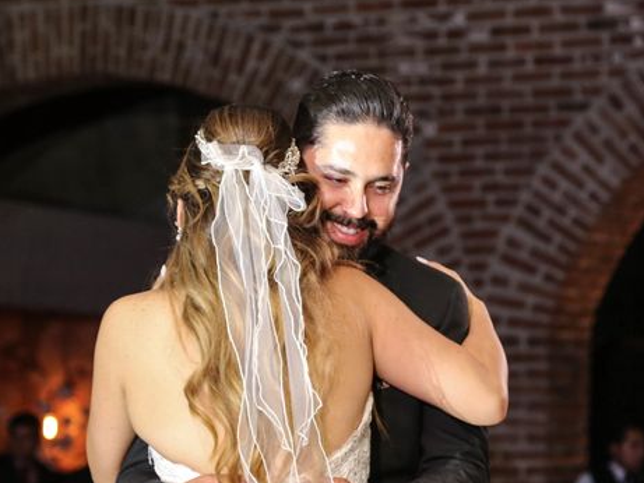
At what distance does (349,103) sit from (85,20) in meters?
5.35

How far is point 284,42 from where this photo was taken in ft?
26.4

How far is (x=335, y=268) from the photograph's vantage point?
2967mm

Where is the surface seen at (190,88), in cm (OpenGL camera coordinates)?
(-62, 72, -824)

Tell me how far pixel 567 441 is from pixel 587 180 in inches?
46.7

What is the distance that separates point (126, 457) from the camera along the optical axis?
308 centimetres

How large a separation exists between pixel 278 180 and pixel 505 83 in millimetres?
5049

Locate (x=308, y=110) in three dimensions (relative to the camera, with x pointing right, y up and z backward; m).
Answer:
(-0.03, 0.24, -3.26)

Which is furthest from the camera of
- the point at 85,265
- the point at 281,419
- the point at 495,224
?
the point at 85,265

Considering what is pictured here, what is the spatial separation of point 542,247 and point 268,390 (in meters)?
5.03

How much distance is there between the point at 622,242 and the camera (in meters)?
7.92

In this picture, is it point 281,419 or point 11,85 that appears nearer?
point 281,419

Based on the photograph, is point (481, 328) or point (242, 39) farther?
point (242, 39)

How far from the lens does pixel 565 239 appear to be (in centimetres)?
768

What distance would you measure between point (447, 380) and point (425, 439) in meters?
0.28

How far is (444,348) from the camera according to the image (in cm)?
298

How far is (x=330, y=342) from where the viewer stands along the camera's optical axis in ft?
9.41

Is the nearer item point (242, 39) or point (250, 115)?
point (250, 115)

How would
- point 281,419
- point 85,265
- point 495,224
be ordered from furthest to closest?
point 85,265
point 495,224
point 281,419

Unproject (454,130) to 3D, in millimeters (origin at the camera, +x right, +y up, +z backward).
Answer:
(595, 498, -7862)

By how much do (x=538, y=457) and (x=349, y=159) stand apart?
187 inches

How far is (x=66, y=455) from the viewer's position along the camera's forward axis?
34.9 ft

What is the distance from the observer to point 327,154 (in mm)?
3186
